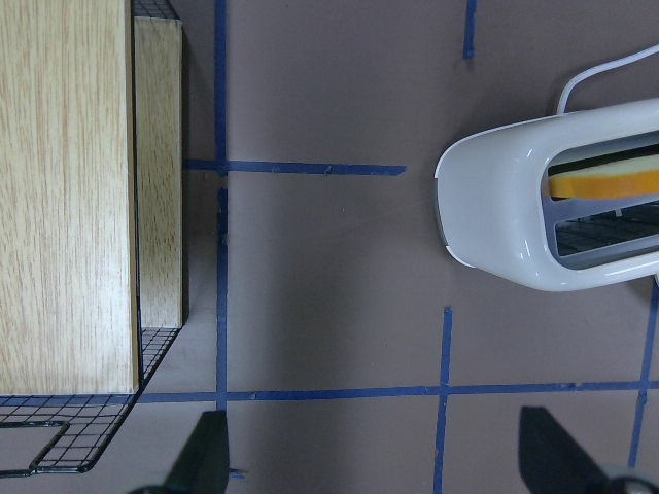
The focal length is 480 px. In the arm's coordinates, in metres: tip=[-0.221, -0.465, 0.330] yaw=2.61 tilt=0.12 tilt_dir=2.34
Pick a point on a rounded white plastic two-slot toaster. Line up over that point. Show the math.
Rounded white plastic two-slot toaster: pixel (505, 226)
Going straight down, the gripper lands at: (305, 260)
Offset right in the image ≈ 0.140 m
Offset up in the image ≈ 0.044 m
Image right, in the arm's axes = (cos(yaw), sin(yaw)) = (cos(2.61), sin(2.61)) = (-0.862, 0.507)
Image up, in the arm's axes = (-sin(yaw), cos(yaw)) = (-0.507, -0.862)
Move = offset right · image right + offset up · image up = 0.140 · (-0.862, 0.507) + 0.044 · (-0.507, -0.862) = (-0.143, 0.033) m
Goal = tip + move = (-0.221, -0.465) + (-0.143, 0.033) = (-0.364, -0.432) m
Length of the move = √((-0.143)² + 0.033²) = 0.147 m
Already lined up (within 0.02 m)? 0.147 ≥ 0.02, so no
